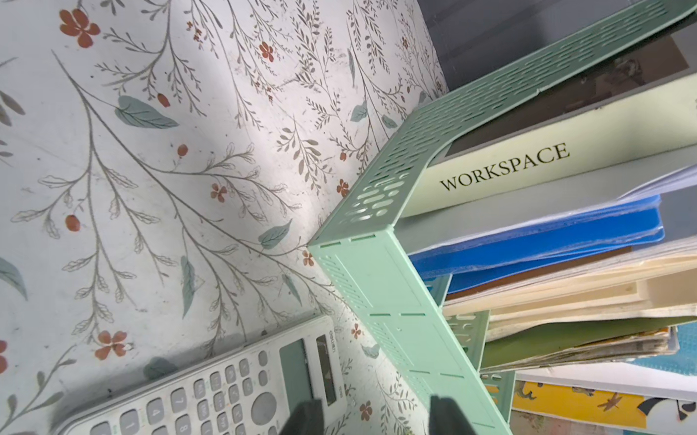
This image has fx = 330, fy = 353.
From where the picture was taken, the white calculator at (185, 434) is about nineteen centimetres away.
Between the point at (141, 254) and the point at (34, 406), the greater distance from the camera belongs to the point at (141, 254).
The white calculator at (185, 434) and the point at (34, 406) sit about seven centimetres from each other.
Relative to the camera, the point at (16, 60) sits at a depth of eighteen centimetres.
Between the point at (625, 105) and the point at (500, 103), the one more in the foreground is the point at (625, 105).
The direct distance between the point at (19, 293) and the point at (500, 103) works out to thirty-three centimetres.
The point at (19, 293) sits sixteen centimetres from the camera.
